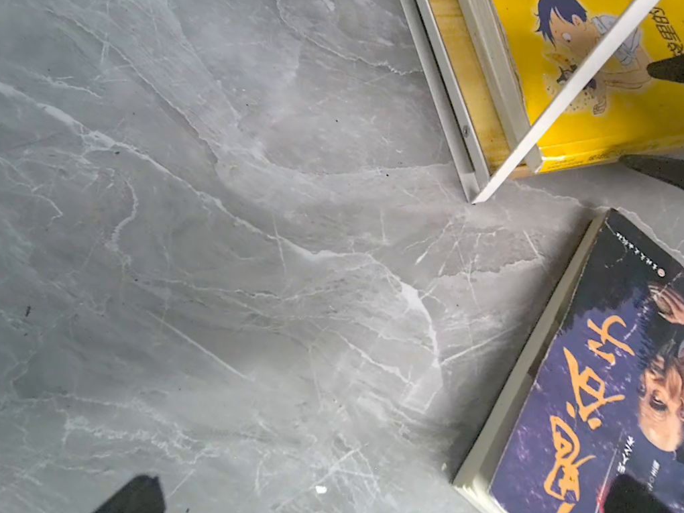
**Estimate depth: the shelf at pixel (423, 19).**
Roughly 33.1 cm from the viewpoint.

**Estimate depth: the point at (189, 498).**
Roughly 23.6 cm from the viewpoint.

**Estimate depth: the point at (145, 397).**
Roughly 24.9 cm from the viewpoint.

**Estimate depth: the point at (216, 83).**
Roughly 31.8 cm from the viewpoint.

